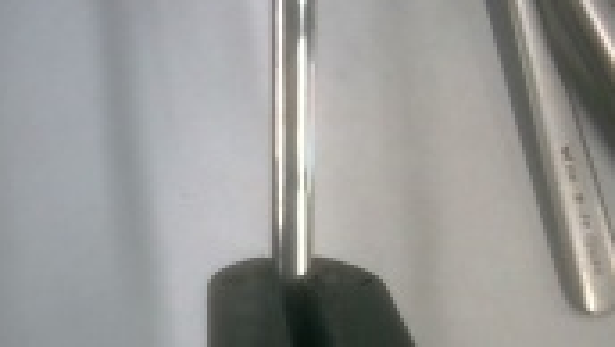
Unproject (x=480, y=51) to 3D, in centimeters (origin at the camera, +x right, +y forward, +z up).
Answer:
(3.9, 18.8, 2.7)

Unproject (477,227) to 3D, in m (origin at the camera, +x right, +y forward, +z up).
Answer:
(0.038, 0.180, -0.013)

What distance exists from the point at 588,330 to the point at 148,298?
9.9 cm

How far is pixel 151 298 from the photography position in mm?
163

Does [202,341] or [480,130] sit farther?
[480,130]

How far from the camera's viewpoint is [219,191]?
17.1 centimetres

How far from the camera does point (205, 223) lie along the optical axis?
0.17 meters

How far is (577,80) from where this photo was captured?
18.9 centimetres

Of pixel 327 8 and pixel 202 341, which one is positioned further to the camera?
pixel 327 8

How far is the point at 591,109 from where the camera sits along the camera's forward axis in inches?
7.45

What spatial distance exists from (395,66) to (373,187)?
0.03m

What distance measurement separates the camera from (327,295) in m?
0.09

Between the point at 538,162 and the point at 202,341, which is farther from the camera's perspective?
the point at 538,162

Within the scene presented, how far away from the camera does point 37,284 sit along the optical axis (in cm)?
16.0

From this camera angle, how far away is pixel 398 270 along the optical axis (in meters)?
0.17

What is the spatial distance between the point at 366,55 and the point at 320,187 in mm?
32
